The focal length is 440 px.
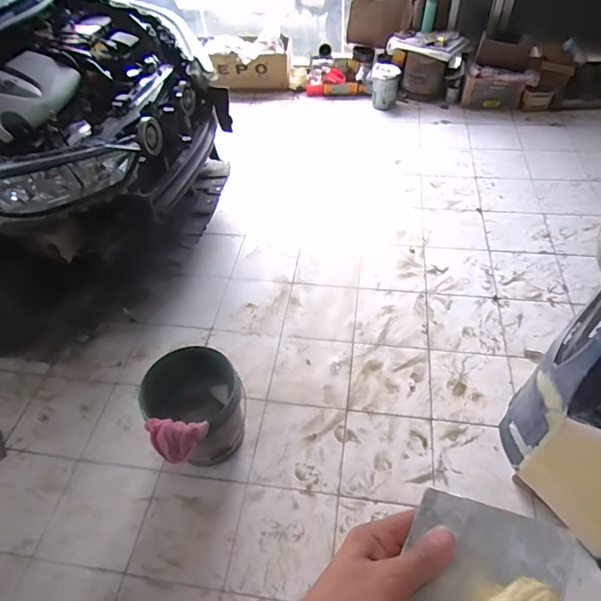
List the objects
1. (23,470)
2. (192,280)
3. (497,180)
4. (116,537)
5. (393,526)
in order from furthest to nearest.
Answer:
(497,180)
(192,280)
(23,470)
(116,537)
(393,526)

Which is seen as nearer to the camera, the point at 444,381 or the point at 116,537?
the point at 116,537

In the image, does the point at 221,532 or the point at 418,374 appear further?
the point at 418,374

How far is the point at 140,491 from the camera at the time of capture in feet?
4.59

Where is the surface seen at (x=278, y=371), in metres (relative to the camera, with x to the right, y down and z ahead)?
(-0.083, 0.275, 1.715)

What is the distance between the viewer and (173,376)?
1.38 m

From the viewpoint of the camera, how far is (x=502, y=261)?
2.03 m

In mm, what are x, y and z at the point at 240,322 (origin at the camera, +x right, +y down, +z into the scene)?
(-254, 92, 1867)

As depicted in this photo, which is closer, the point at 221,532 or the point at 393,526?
the point at 393,526

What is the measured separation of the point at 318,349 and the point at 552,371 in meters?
1.13

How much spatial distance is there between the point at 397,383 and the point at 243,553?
0.76 meters

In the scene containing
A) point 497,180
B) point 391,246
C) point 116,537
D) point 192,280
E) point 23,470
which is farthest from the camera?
point 497,180

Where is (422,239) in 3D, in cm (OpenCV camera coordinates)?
(59.6, -29.9, 215.0)

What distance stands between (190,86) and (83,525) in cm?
175.9

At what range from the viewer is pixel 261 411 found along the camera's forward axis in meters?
1.59

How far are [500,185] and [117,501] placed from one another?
2.31 metres

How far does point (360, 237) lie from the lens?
219.6 cm

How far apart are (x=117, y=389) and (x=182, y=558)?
626 millimetres

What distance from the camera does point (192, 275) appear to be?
1.92m

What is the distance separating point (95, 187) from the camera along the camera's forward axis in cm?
155.2

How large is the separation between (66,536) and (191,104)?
1739 mm

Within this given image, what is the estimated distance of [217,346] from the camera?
1.81m

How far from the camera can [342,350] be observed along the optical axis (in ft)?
5.77
